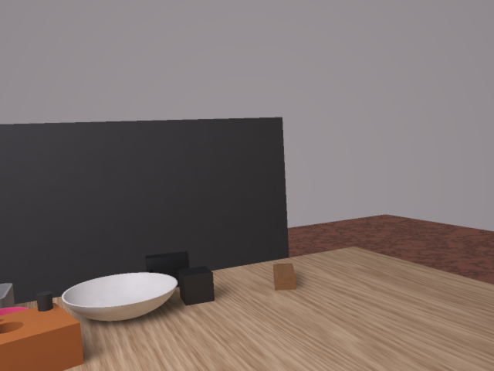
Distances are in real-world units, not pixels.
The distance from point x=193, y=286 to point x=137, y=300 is 11.1 cm.
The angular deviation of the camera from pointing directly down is 85 deg.
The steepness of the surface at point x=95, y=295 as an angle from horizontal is 38 deg.
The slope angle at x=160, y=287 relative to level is 44 deg.
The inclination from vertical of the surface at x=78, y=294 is 38 deg.
